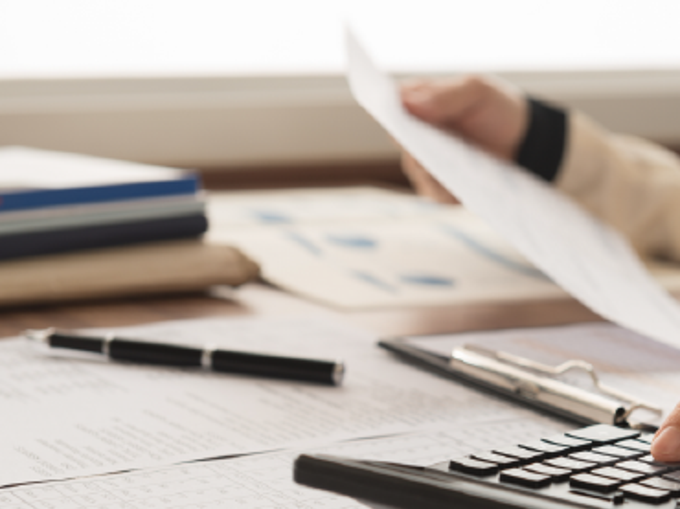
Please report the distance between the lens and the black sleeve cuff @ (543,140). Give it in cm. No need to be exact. 106 cm
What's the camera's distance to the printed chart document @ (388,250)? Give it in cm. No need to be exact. 102 cm
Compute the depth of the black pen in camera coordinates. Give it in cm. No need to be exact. 76 cm
